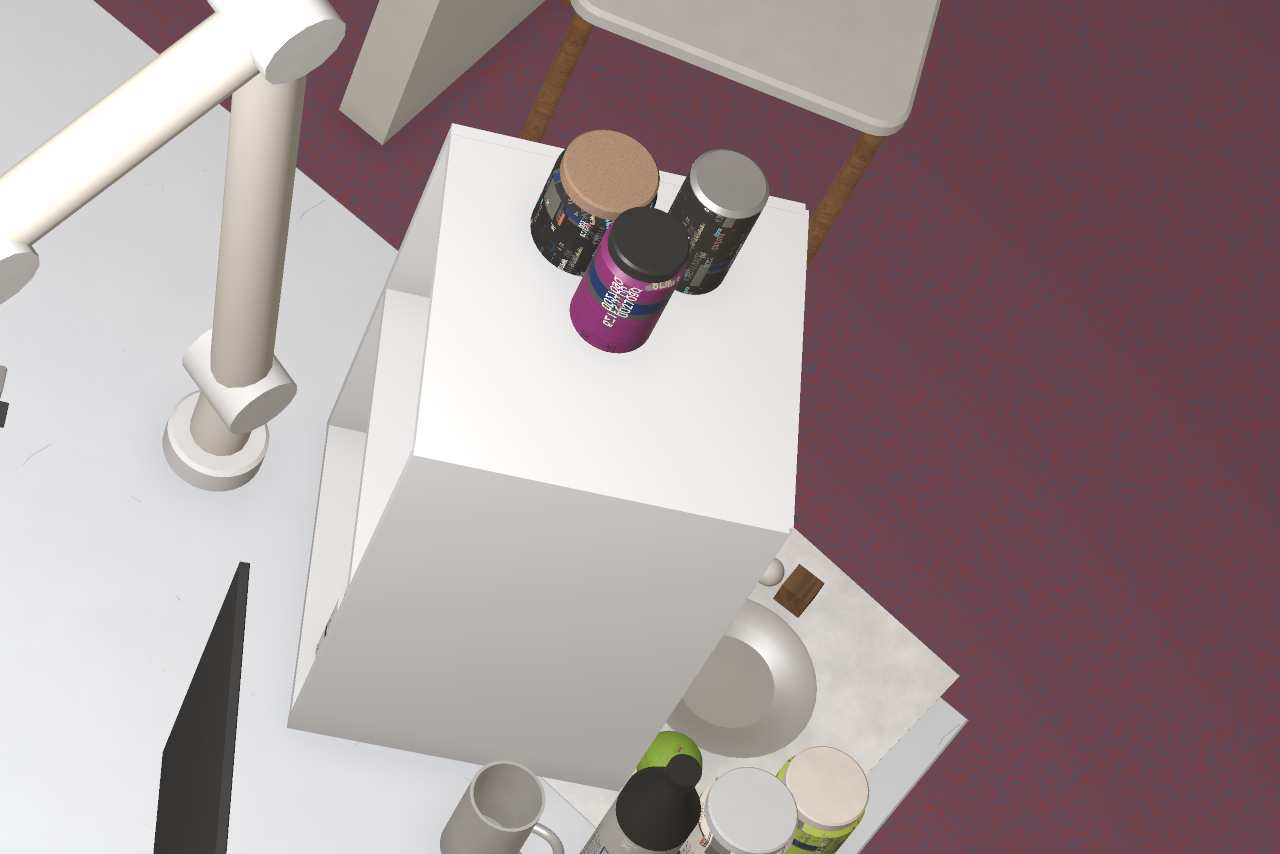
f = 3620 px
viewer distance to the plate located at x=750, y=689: 335 cm
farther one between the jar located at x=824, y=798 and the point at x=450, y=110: The point at x=450, y=110
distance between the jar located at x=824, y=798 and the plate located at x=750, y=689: 18 cm
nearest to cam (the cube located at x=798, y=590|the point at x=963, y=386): The cube located at x=798, y=590
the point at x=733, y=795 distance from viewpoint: 315 cm
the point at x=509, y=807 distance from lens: 318 cm
